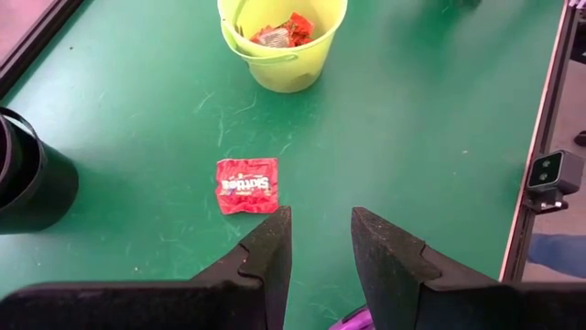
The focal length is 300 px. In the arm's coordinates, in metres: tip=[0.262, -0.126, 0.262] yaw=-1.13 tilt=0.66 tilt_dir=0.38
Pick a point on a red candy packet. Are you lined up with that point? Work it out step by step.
Red candy packet: pixel (247, 191)
Going straight down, the gripper lands at: (295, 249)
Error right in the picture ≈ -0.061 m
Error up in the picture ≈ 0.071 m
Picture right, in the arm's axes = (cos(yaw), sin(yaw)) = (cos(-1.13), sin(-1.13)) = (0.427, -0.904)
Picture up, in the arm's axes = (-sin(yaw), cos(yaw)) = (0.904, 0.427)
Move = error right × picture right + error up × picture up = -0.061 × (0.427, -0.904) + 0.071 × (0.904, 0.427) = (0.038, 0.085) m
New position = tip + move = (0.262, -0.126) + (0.038, 0.085) = (0.300, -0.041) m
Distance to move = √(0.038² + 0.085²) = 0.093 m
Lined up (within 0.02 m)? 0.093 ≥ 0.02, so no
